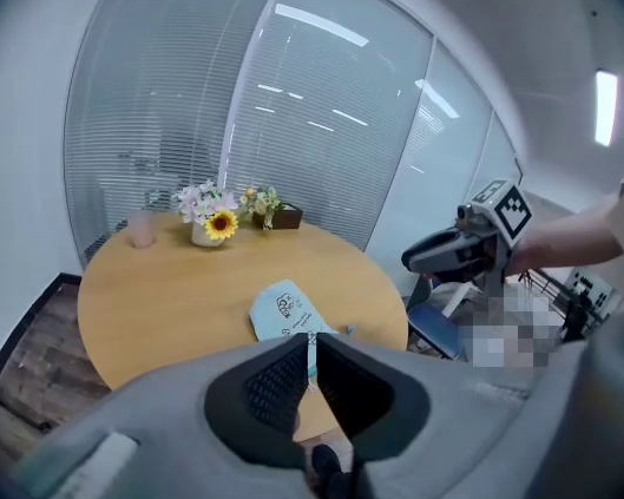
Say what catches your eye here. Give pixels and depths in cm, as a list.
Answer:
- pouch [284,310]: 32.4 cm

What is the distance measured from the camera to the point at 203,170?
0.843 metres

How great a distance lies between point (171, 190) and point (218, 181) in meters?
0.287

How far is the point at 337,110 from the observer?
34.92 inches

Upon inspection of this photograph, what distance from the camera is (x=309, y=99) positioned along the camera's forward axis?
82.0 centimetres

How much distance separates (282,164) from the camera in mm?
967

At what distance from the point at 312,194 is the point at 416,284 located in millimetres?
860

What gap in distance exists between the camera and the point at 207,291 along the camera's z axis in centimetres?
36.7

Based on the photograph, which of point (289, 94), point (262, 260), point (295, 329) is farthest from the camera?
point (289, 94)

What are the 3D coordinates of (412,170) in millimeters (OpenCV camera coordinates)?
(795, -633, 1232)

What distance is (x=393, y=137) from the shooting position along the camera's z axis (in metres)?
1.059

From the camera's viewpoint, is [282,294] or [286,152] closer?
[282,294]

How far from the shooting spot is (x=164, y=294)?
1.041ft

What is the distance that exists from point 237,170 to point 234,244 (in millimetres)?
549

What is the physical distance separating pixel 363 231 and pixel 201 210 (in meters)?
1.177

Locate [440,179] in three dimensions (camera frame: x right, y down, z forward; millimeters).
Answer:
(1190, -651, 1368)

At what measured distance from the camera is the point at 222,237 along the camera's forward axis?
494 mm

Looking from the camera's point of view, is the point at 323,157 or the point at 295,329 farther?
the point at 323,157
